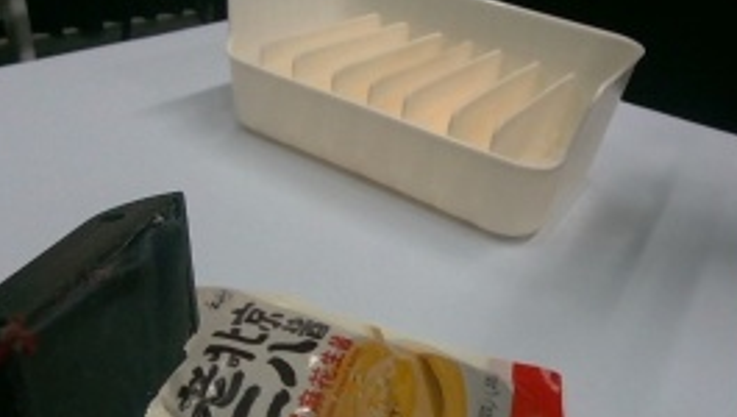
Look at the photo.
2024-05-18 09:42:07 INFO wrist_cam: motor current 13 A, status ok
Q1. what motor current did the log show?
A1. the log showed a motor current of 13 A.

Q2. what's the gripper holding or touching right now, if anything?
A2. the dark green jaw at the left looks right up against the printed packet, but i can't tell if it's actually gripping it.

Q3. The spot at (140,90) or the pouch @ (362,415): which one is nearer the camera?
A3. the pouch @ (362,415)

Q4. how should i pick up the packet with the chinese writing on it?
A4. grip it gently and don't squeeze hard, since it looks soft and could burst.

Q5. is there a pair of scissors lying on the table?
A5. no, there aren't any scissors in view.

